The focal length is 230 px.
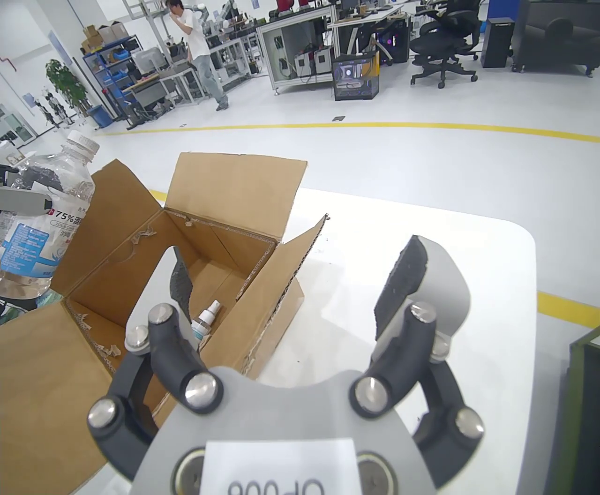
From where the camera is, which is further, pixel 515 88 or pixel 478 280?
pixel 515 88

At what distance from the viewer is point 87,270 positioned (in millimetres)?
379

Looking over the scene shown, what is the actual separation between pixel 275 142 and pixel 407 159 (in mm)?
1306

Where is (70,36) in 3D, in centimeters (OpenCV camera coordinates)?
(-456.0, -423.2, 401.2)

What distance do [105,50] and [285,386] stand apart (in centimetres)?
667.3

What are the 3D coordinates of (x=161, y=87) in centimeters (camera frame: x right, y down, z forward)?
(-257.6, -302.8, 426.7)

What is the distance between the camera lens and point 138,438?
6.1cm

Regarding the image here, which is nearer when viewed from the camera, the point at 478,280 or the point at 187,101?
the point at 478,280

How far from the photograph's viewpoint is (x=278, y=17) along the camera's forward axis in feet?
8.90

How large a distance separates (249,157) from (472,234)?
43.3cm

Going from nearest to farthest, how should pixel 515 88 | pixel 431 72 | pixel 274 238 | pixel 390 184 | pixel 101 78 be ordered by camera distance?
pixel 274 238 → pixel 390 184 → pixel 515 88 → pixel 431 72 → pixel 101 78

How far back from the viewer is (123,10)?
14.070ft

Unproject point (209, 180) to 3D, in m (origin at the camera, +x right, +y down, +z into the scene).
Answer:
(-0.151, -0.109, 0.406)

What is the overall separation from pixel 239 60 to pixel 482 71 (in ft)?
13.60

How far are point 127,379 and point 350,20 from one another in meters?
3.28

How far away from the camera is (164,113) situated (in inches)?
172.08

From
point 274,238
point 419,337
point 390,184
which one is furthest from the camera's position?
point 390,184

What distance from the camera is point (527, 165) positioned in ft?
4.20

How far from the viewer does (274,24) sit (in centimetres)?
270.5

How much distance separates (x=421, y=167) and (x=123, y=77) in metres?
5.76

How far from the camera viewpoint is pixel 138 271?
447 millimetres

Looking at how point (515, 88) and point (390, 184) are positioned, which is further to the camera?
point (515, 88)

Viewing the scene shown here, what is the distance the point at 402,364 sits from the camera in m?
0.07
